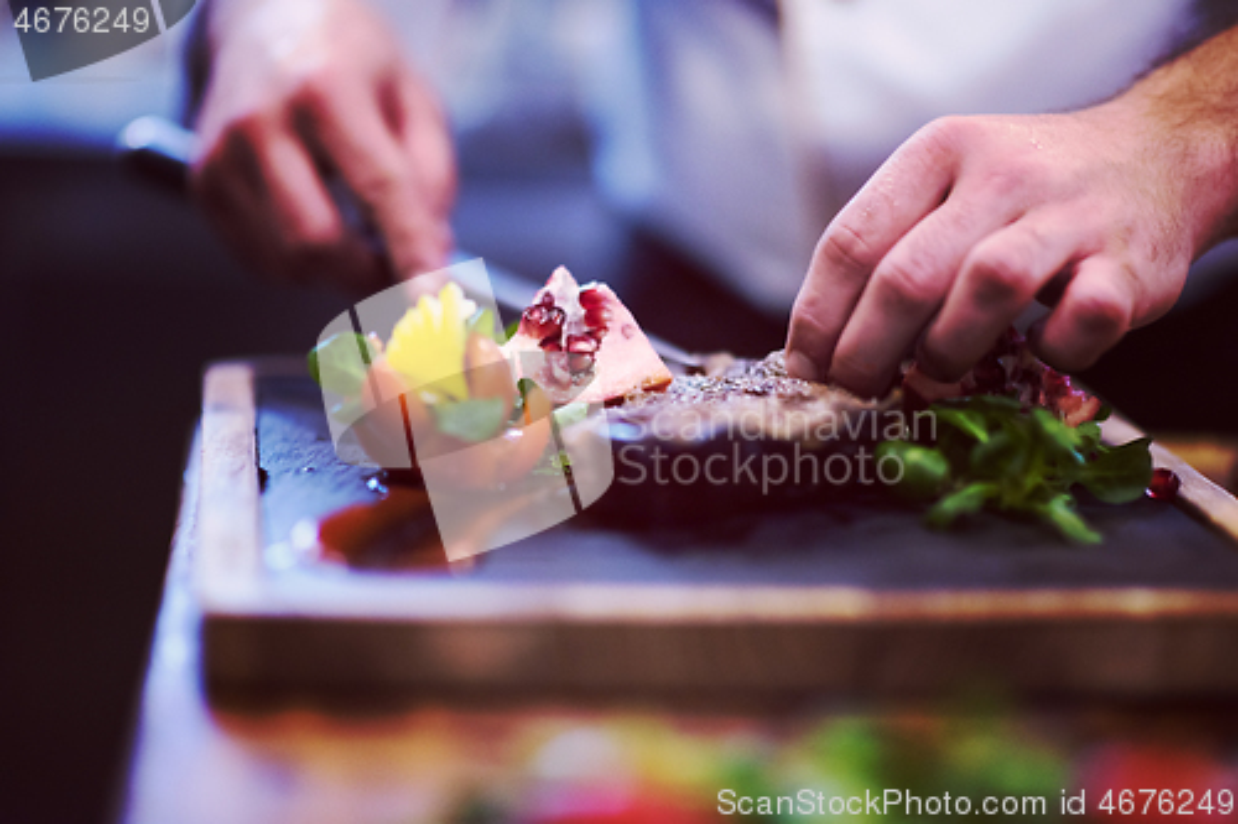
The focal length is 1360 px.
Operator: How much does the green herb garnish at pixel (x=1016, y=466) measure along its longest side, in inches? A rough figure will do.
Robot: 3
